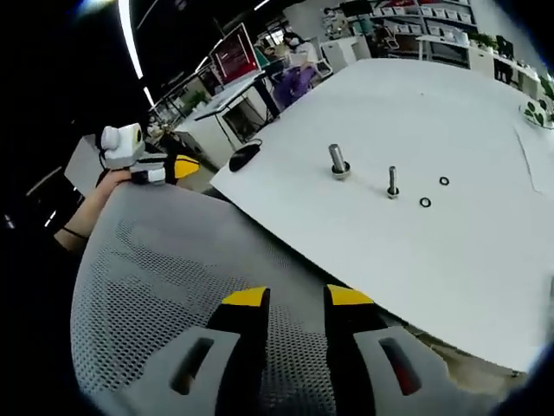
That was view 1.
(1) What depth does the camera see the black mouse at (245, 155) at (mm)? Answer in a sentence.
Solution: The black mouse at (245, 155) has a depth from the camera of 516 mm.
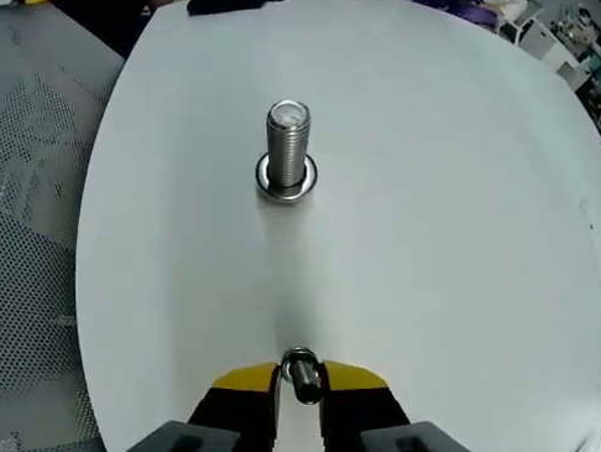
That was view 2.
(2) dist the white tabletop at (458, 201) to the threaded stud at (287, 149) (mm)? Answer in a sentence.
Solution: Measured in 3D, the distance from the white tabletop at (458, 201) to the threaded stud at (287, 149) is 144 mm.
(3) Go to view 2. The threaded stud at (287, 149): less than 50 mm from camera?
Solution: No.
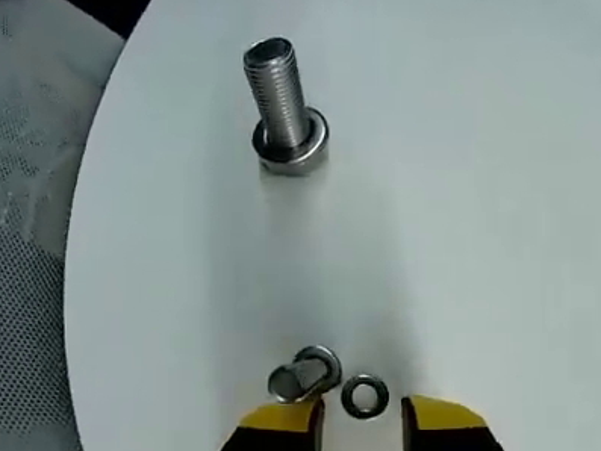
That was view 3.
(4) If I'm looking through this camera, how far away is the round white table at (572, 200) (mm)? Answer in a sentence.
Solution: The distance from the camera to the round white table at (572, 200) is 133 mm.
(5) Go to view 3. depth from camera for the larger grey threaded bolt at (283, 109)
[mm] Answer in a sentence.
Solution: Looking through the camera, the larger grey threaded bolt at (283, 109) is about 126 mm away.
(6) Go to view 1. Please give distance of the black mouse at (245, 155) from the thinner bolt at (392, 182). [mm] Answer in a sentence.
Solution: The thinner bolt at (392, 182) lies at a distance from the black mouse at (245, 155) of about 413 mm.
